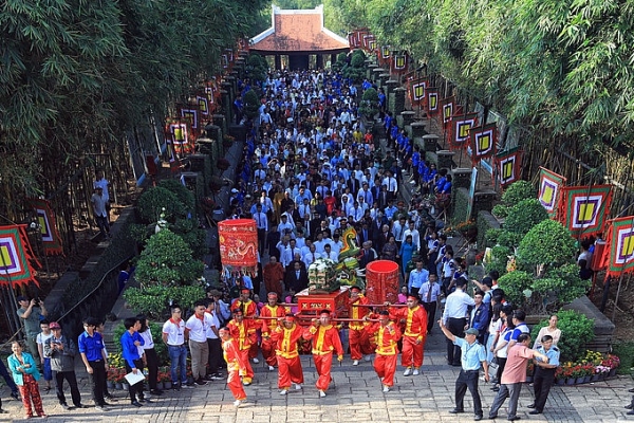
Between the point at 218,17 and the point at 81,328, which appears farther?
the point at 218,17

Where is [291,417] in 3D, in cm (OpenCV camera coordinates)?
(-30, 239, 886)

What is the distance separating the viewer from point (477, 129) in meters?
15.6

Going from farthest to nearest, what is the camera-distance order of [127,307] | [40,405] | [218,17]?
[218,17] > [127,307] > [40,405]

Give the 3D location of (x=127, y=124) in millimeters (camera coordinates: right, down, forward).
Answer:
(-3335, -1533, 13398)

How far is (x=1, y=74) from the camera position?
9508mm

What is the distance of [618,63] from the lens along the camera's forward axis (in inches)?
405

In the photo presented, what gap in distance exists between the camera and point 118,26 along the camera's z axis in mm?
10602

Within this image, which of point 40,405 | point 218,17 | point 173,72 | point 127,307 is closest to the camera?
point 40,405

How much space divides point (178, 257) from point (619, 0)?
22.7 feet

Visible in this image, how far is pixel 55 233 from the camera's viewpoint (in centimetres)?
1172

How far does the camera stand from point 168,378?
31.6 ft

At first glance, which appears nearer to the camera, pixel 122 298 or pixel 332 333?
pixel 332 333

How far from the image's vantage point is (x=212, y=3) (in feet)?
54.0

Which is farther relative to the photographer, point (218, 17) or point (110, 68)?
point (218, 17)

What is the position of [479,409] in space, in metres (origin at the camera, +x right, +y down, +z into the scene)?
(1.82, 2.22, 8.55)

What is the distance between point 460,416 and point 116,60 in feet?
23.3

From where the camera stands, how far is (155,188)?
515 inches

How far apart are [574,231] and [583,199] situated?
1.76 feet

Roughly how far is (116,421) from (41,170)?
555cm

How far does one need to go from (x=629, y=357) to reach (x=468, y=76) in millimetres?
11285

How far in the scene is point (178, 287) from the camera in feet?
34.1

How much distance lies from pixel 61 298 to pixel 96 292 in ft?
3.74
